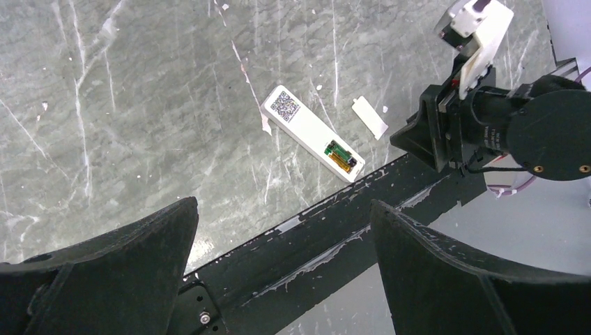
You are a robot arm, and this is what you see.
1. The surface at 146,93 or the surface at 92,288, farther from camera? Answer in a sentence.
The surface at 146,93, it's more distant.
